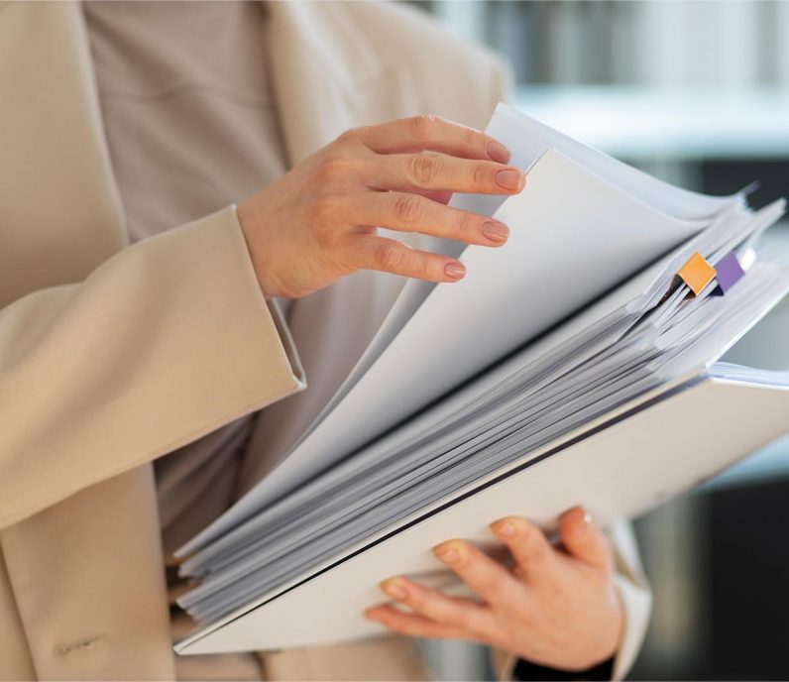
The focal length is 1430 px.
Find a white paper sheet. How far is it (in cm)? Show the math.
Position in the image: (487, 312)
Edges: (181, 550), (633, 197)
Size in pixels = √((633 − 181)² + (550 − 197)²) = 574 px
Real size ≈ 28.0 cm
Depth = focal length × real size / size in pixels = 1430 × 28.0 / 574 = 69.8 cm
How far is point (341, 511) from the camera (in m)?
0.70
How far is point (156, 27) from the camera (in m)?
0.90
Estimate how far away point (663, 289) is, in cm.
64.7
